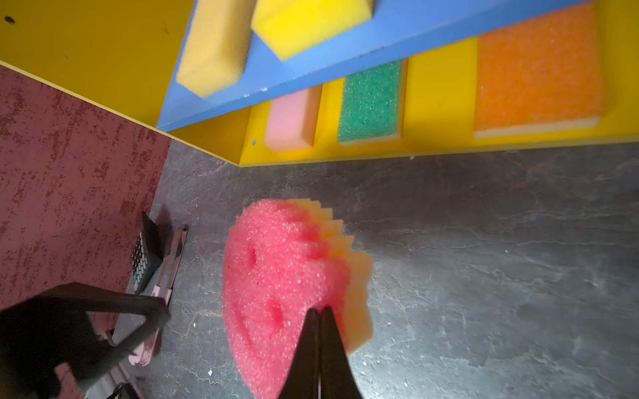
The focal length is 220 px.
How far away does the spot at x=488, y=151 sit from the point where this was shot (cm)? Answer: That's 20.1cm.
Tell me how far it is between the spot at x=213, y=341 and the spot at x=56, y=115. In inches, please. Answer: approx 23.5in
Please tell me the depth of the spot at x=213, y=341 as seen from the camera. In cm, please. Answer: It's 34.6cm away.
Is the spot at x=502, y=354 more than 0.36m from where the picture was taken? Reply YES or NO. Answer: NO
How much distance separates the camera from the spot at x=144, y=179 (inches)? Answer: It's 25.5in away.
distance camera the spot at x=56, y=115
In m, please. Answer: Maybe 0.507m.
